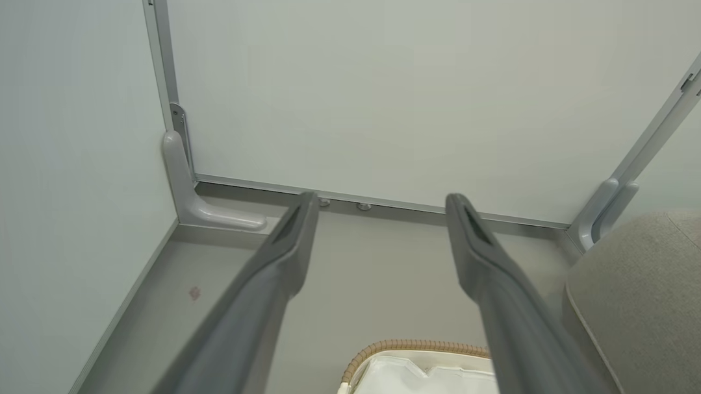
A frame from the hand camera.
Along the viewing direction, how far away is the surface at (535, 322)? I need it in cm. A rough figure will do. 6
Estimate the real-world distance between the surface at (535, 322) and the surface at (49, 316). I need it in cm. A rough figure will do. 45
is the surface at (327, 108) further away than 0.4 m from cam yes
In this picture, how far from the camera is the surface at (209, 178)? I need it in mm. 720
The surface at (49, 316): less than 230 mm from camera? no
